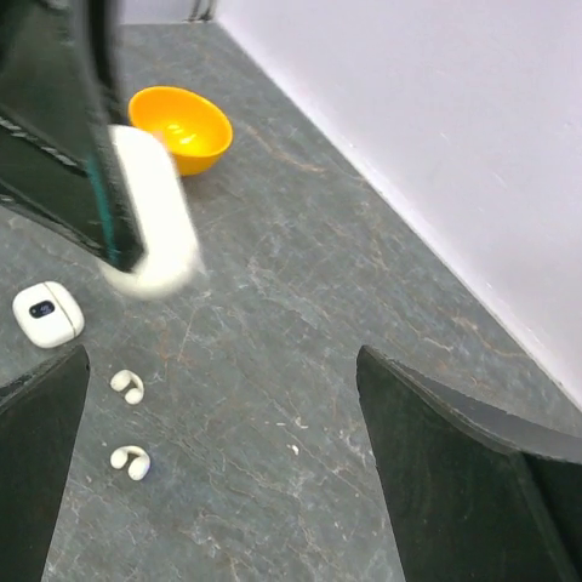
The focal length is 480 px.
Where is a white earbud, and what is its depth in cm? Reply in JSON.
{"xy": [140, 466], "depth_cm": 33.2}
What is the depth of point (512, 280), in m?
0.592
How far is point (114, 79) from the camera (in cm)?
18.4
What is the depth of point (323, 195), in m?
0.608
